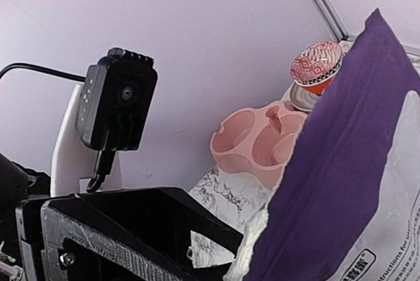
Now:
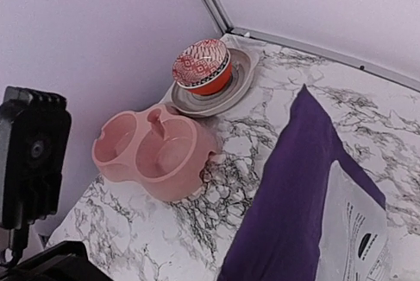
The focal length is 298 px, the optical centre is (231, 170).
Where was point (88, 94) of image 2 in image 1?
[210, 90]
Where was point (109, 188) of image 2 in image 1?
[224, 178]
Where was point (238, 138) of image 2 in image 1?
hidden
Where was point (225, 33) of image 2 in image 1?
[341, 40]
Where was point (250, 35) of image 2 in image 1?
hidden
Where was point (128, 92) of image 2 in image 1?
[249, 92]
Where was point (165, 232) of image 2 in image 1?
hidden
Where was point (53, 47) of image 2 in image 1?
[177, 44]
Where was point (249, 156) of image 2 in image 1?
hidden
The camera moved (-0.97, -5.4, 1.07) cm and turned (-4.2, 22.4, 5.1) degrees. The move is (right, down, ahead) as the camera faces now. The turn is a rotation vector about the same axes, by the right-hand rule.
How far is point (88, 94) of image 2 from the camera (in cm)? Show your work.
In image 1: (210, 90)
Lens distortion: too large to triangulate
Estimated depth ≈ 58.8 cm
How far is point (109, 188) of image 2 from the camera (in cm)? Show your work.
In image 1: (224, 178)
Lens distortion: too large to triangulate
Estimated depth ≈ 59.9 cm
